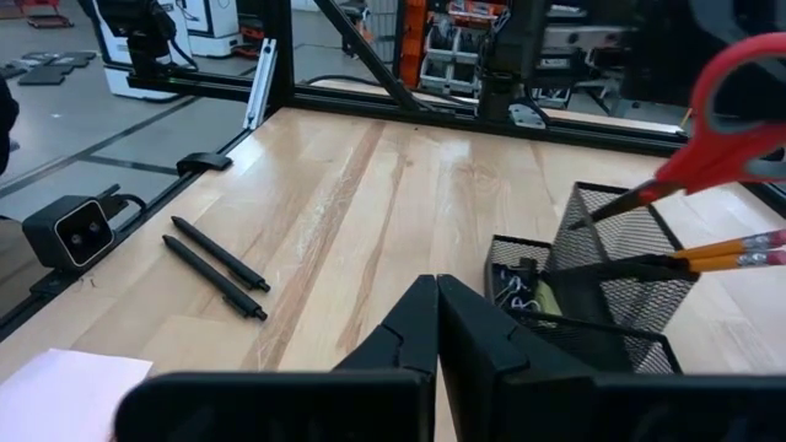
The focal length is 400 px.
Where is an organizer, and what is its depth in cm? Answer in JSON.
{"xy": [618, 296], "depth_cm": 25.3}
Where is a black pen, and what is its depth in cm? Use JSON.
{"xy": [238, 300], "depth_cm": 30.4}
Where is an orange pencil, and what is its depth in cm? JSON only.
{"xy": [763, 241], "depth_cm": 18.4}
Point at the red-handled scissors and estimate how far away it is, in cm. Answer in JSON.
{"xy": [716, 161], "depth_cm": 18.7}
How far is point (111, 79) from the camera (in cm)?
278.7
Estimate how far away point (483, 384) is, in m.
0.06
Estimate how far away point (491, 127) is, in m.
0.65
